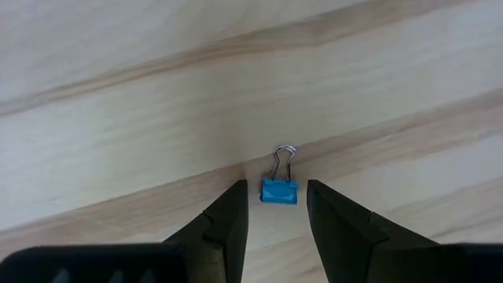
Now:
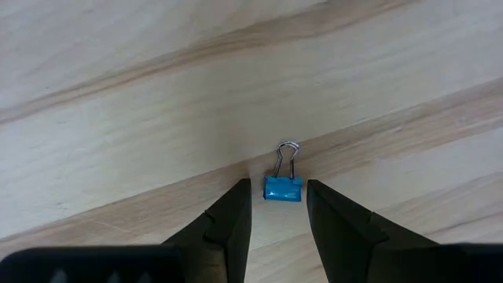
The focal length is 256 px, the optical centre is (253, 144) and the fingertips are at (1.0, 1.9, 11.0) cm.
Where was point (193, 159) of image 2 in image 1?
[191, 159]
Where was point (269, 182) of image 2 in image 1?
[266, 185]
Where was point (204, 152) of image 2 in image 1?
[202, 153]
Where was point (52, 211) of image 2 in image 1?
[45, 207]
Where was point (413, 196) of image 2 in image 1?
[402, 203]
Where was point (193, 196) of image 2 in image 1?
[189, 197]
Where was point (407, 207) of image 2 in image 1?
[397, 214]
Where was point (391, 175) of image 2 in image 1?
[381, 182]
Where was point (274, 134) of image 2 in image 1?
[270, 138]
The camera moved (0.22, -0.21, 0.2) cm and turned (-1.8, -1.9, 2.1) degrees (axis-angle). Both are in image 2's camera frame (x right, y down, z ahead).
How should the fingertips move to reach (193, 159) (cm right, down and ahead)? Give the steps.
Match in image 1: (191, 159)
Lens distortion: small
Corrected for the turn = (191, 159) rotated by (1.8, 1.9, -2.1) degrees = (200, 153)
Disparity in x = 200 - 193 = 7 px, too small to triangulate
Depth ~ 9.1 cm
Right of the camera = (x - centre x) * depth / focal length = (193 - 253) * 9.1 / 256 = -2.1 cm
Down from the camera = (y - centre y) * depth / focal length = (159 - 144) * 9.1 / 256 = 0.5 cm
Offset = (right, down, depth) - fingertips = (-2.1, 0.5, 9.1) - (1.0, 1.9, 11.0) = (-3.1, -1.4, -1.9) cm
Is that point where the fingertips would close? no
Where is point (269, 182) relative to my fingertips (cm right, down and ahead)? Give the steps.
Match in image 1: (266, 185)
Lens distortion: small
Corrected for the turn = (266, 185) rotated by (1.8, 1.9, -2.1) degrees = (276, 176)
Disparity in x = 276 - 269 = 7 px, too small to triangulate
Depth ~ 9.6 cm
Right of the camera = (x - centre x) * depth / focal length = (269 - 253) * 9.6 / 256 = 0.6 cm
Down from the camera = (y - centre y) * depth / focal length = (182 - 144) * 9.6 / 256 = 1.4 cm
Offset = (right, down, depth) - fingertips = (0.6, 1.4, 9.6) - (1.0, 1.9, 11.0) = (-0.4, -0.5, -1.4) cm
Is that point where the fingertips would close? yes
